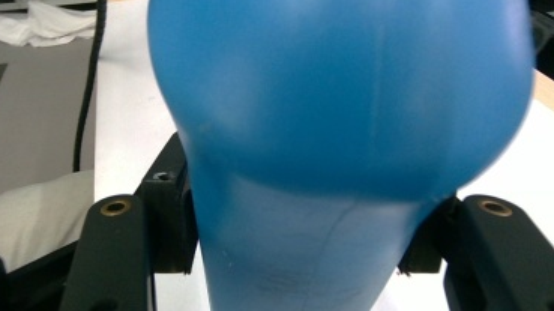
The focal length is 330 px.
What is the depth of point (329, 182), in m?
0.046
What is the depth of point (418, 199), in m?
0.049
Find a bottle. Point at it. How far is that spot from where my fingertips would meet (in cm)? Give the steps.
Where the fingertips would meet: pixel (278, 149), depth ≈ 11.2 cm
Bottle: pixel (341, 101), depth ≈ 4.2 cm
Ahead = object depth − fingertip depth = 4.2 − 11.2 = -7.0 cm
Right of the fingertips ≈ 0.3 cm
Down from the fingertips ≈ -1.0 cm
Total distance = √(ahead² + right² + down²) = √((-7.0)² + 0.3² + (-1.0)²) = 7.1 cm
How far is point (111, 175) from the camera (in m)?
0.305
